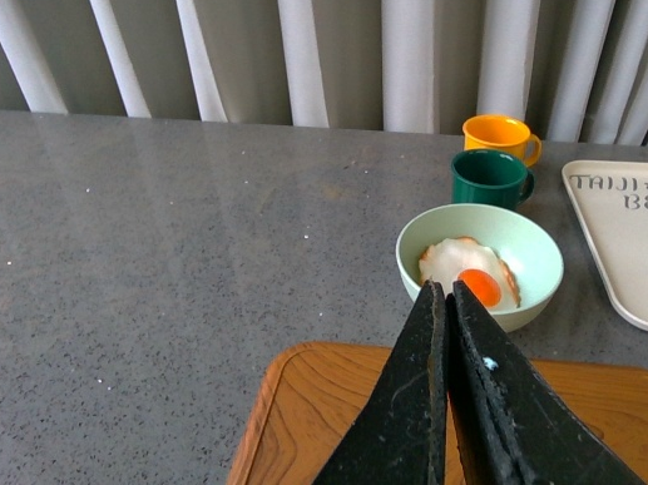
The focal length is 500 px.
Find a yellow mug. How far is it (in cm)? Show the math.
Position in the image: (501, 133)
Opposite edges: (462, 126), (540, 146)
Size in pixels = √((540 - 462)² + (146 - 126)²) = 81 px
Actual size ≈ 9.5 cm
Distance from the camera = focal length × actual size / size in pixels = 500 × 9.5 / 81 = 58.6 cm
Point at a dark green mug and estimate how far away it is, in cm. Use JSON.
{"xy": [488, 171], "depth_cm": 52.2}
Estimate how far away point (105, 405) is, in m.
0.340
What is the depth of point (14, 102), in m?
0.760
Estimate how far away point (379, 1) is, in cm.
63.6
